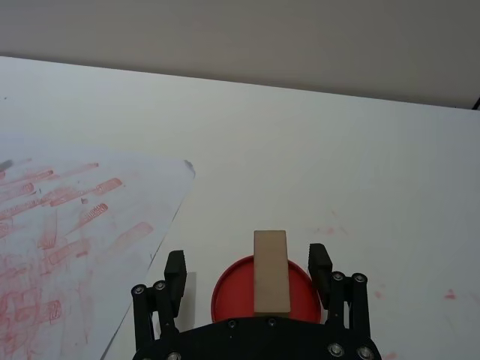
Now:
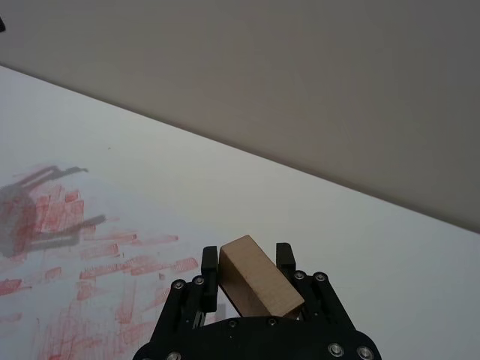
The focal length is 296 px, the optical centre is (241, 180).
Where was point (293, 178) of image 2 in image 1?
[215, 90]
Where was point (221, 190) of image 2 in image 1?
[140, 113]
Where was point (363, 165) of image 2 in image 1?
[281, 60]
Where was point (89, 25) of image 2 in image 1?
out of view
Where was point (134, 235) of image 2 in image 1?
[50, 171]
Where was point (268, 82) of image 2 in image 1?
out of view
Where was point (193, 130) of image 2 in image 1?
[104, 66]
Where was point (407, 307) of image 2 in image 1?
[333, 176]
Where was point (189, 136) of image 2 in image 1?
[100, 71]
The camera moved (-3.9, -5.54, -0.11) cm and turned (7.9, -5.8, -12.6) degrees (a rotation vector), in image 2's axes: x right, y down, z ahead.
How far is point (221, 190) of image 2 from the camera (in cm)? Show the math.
Same point in image 1: (140, 113)
Lens distortion: small
With the camera's turn undone = (140, 113) rotated by (-7.9, 5.8, 12.6) degrees = (186, 140)
Parallax in y = 140 - 190 = -50 px
Pixels from centre = 140 - 180 = -40 px
Depth = (focal length * move down - pixels from centre * move ahead) / parallax = (296 * (-5.54) - (-40) * (-0.11)) / (-50) = (-1639.84 - 4.4) / (-50) = -1644.24 / (-50) = 32.9 cm
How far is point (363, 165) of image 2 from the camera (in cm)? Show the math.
Same point in image 1: (281, 60)
Lens distortion: small
With the camera's turn undone = (281, 60) rotated by (-7.9, 5.8, 12.6) degrees = (330, 117)
Parallax in y = 117 - 165 = -48 px
Pixels from centre = 117 - 180 = -63 px
Depth = (focal length * move down - pixels from centre * move ahead) / parallax = (296 * (-5.54) - (-63) * (-0.11)) / (-48) = (-1639.84 - 6.93) / (-48) = -1646.77 / (-48) = 34.3 cm
